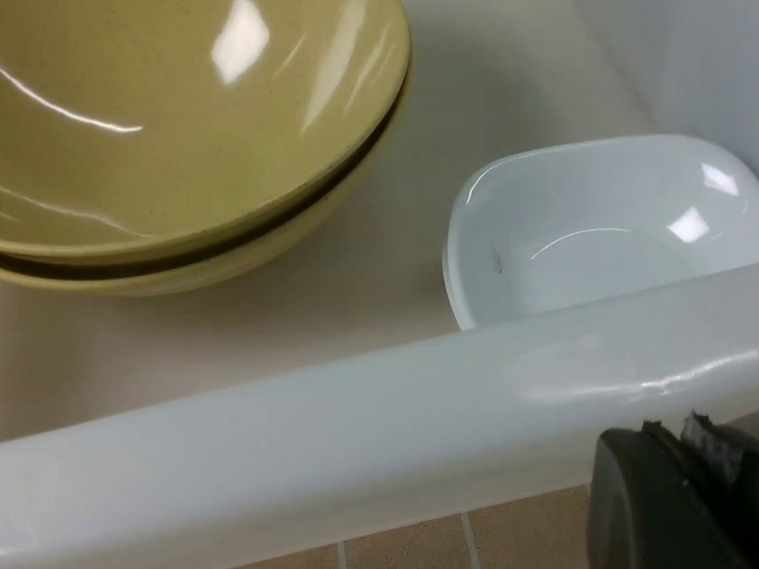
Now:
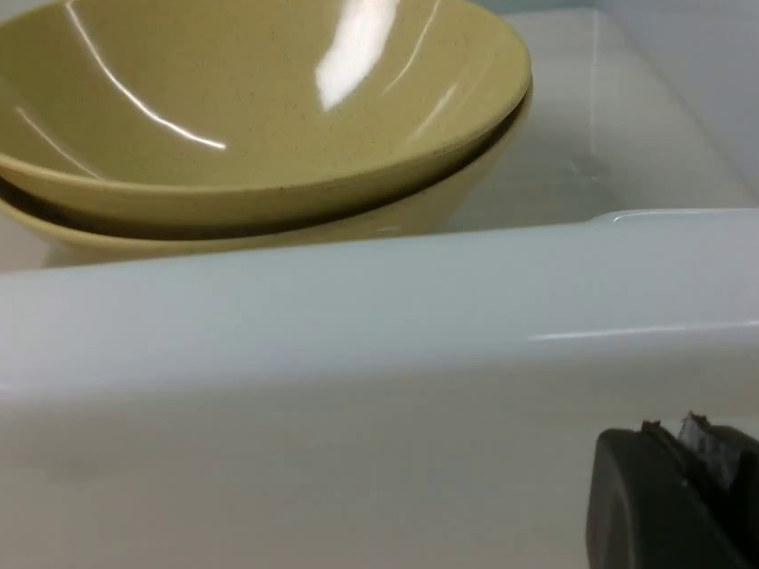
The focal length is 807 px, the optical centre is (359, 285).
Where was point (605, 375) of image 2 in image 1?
[449, 466]
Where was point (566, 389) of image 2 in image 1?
[425, 477]
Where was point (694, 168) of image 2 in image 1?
[580, 62]
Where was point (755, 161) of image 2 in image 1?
[631, 58]
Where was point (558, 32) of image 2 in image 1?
out of view
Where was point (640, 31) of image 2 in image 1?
out of view
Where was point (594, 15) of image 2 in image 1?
out of view
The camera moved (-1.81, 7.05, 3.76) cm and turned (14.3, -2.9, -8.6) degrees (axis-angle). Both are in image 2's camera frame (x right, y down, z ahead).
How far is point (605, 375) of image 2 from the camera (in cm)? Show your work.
Match in image 1: (449, 466)
Lens distortion: small
Corrected for the turn = (449, 466) rotated by (-14.3, 2.9, 8.6) degrees = (454, 713)
Disparity in y = 713 − 375 = 338 px
Pixels from centre = 713 − 285 = 428 px
Depth = (focal length × move down − pixels from centre × move ahead) / disparity = (807 × 7.05 − 428 × 3.76) / 338 = (5689.35 − 1609.28) / 338 = 4080.07 / 338 = 12.1 cm
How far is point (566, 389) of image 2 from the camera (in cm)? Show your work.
Match in image 1: (425, 477)
Lens distortion: small
Corrected for the turn = (425, 477) rotated by (-14.3, 2.9, 8.6) degrees = (426, 721)
Disparity in y = 721 − 389 = 332 px
Pixels from centre = 721 − 285 = 436 px
Depth = (focal length × move down − pixels from centre × move ahead) / disparity = (807 × 7.05 − 436 × 3.76) / 332 = (5689.35 − 1639.36) / 332 = 4049.99 / 332 = 12.2 cm
